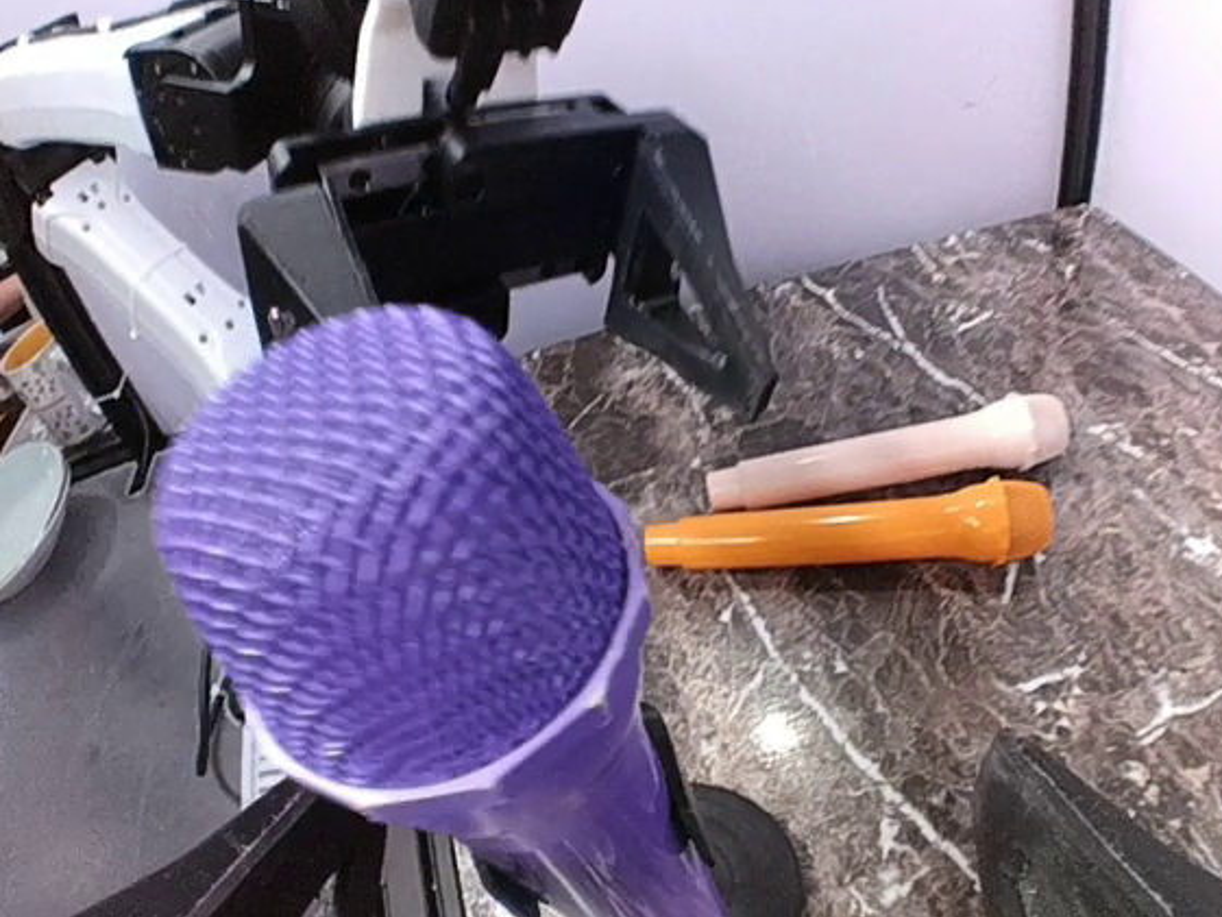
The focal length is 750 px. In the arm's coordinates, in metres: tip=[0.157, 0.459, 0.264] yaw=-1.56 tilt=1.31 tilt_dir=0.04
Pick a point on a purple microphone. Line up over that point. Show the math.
Purple microphone: at (408, 573)
Spot straight below the gripper: (679, 792)
Gap right in the picture: about -0.016 m
Gap up in the picture: about -0.004 m
Picture right, in the arm's axes = (cos(yaw), sin(yaw)) = (cos(-1.56), sin(-1.56)) = (0.011, -1.000)
Picture up, in the arm's axes = (-sin(yaw), cos(yaw)) = (1.000, 0.011)
Move = gap right * picture right + gap up * picture up = -0.016 * (0.011, -1.000) + (-0.004) * (1.000, 0.011) = (-0.004, 0.016) m
Target = tip + move = (0.157, 0.459) + (-0.004, 0.016) = (0.153, 0.475) m
Distance to move = sqrt((-0.004)^2 + 0.016^2) = 0.016 m
Lined up before moving (within 0.02 m)? 0.016 < 0.02, so yes
